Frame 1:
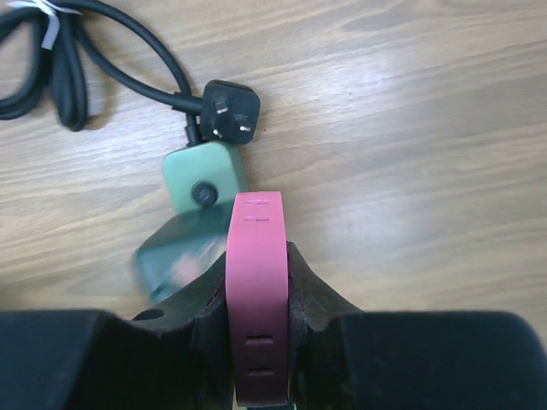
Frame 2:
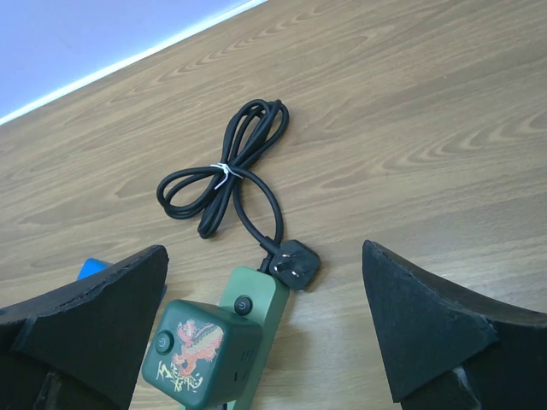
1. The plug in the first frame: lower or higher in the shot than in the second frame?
higher
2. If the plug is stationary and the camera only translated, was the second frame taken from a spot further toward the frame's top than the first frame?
yes
